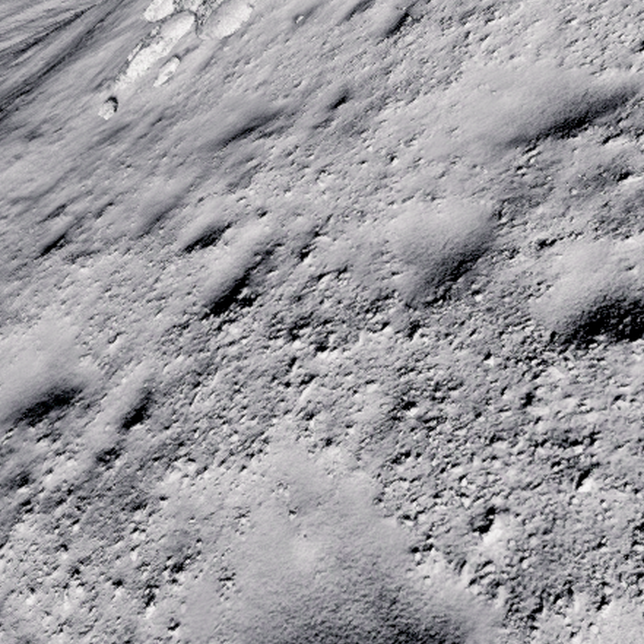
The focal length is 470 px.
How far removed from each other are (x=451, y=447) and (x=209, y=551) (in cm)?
186

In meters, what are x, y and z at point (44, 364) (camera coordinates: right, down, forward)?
(-3.18, 0.45, 5.60)

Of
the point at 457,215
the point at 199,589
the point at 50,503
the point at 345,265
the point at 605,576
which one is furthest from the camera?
the point at 50,503

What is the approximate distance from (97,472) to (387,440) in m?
2.72

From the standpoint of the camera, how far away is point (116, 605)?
368cm

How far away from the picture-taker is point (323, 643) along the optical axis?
2.92 metres

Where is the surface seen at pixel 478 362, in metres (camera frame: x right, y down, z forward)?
(1.08, 0.26, 3.24)

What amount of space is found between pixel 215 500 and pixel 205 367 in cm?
118

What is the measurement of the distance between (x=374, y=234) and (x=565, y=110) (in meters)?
2.01

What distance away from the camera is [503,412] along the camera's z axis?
3014 mm

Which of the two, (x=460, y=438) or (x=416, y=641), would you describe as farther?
(x=460, y=438)

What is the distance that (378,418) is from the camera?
134 inches

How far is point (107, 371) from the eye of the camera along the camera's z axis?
5008 millimetres

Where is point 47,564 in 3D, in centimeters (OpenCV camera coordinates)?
(-222, 194, 416)

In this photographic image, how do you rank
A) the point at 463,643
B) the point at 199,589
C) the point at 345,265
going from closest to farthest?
the point at 463,643
the point at 199,589
the point at 345,265

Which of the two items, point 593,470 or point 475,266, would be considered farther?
point 475,266

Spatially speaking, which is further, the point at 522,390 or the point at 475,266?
the point at 475,266

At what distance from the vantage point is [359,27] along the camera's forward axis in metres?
6.12

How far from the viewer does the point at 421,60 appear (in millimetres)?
5129

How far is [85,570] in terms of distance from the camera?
13.0ft

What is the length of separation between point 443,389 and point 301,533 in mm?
1338

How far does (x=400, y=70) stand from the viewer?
5.24 m

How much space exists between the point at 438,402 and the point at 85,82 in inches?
505
